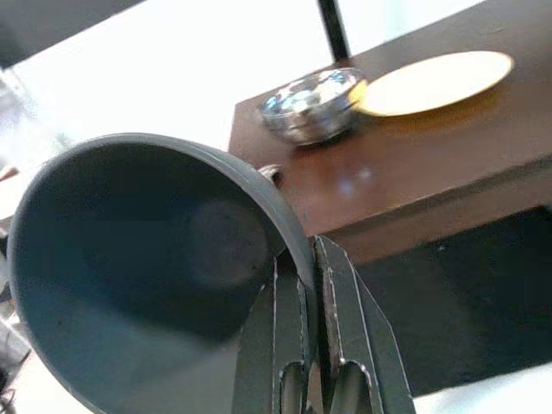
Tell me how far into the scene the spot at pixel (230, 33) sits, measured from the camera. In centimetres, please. 87.0 cm
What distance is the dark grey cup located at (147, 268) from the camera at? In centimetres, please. 13.2 cm
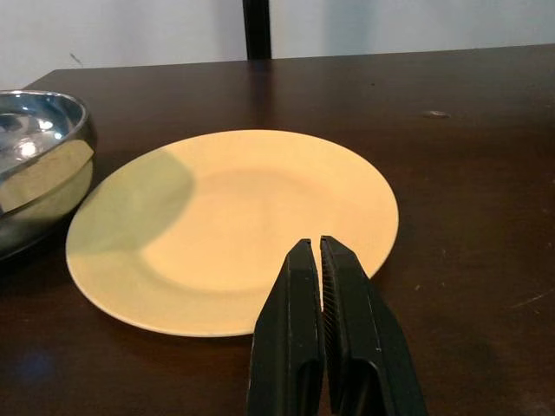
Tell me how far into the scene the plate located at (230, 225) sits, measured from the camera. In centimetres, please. 24.5 cm
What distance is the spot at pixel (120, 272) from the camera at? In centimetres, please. 20.3 cm
